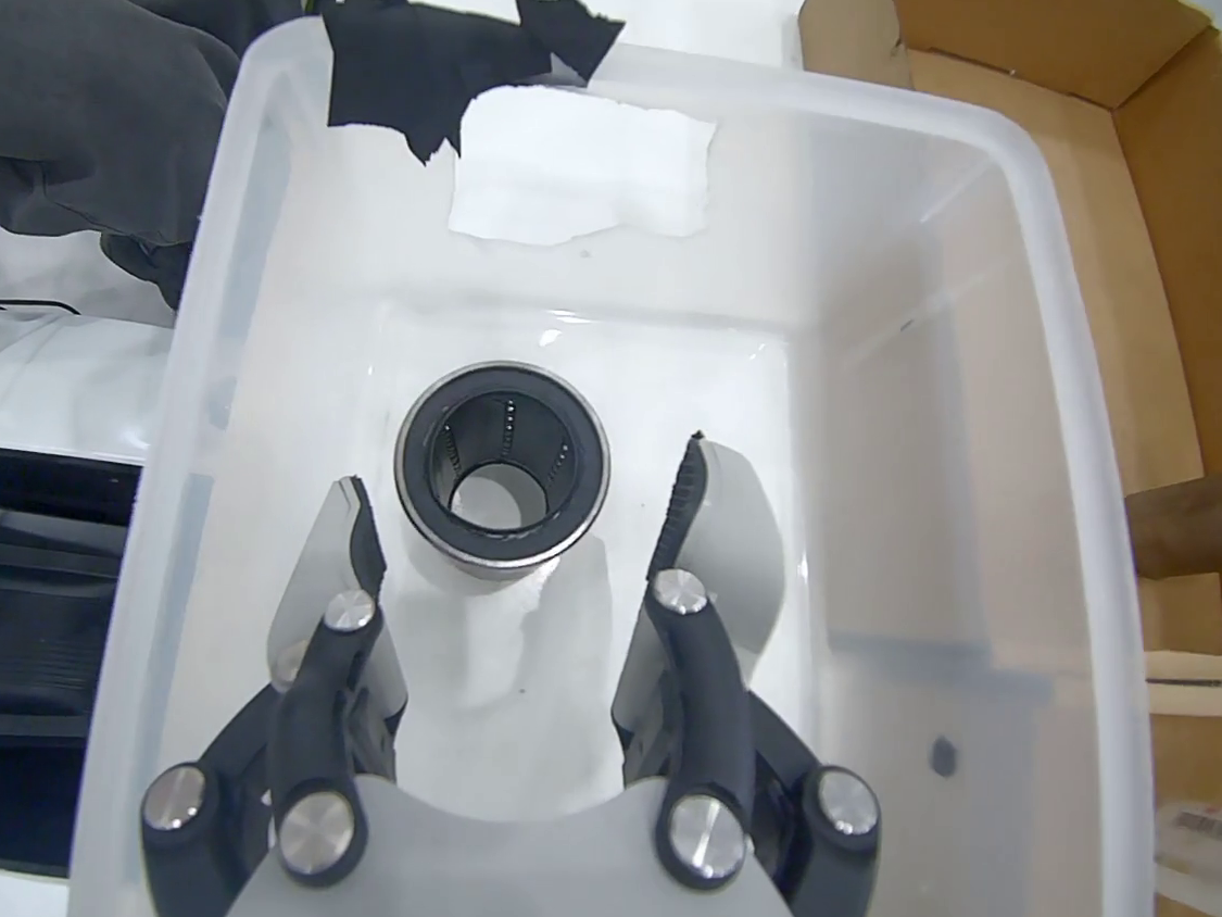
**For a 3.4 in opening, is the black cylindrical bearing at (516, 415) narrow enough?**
Yes.

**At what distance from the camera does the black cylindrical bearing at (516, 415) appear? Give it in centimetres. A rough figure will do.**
14 cm.

